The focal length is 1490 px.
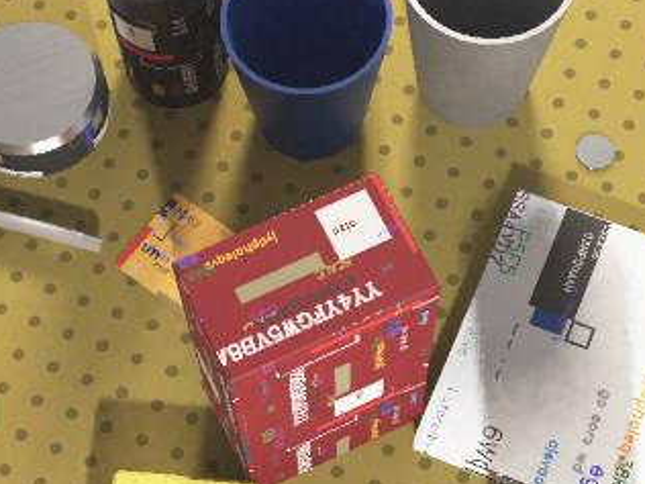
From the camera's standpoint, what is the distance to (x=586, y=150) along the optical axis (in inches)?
32.68

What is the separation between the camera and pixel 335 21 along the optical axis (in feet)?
2.674

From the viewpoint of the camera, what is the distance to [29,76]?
2.680 ft

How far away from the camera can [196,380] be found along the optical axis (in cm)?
78.1

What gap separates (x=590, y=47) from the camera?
2.817 feet

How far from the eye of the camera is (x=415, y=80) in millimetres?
852

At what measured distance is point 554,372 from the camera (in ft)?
2.512

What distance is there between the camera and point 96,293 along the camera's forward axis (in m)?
0.802
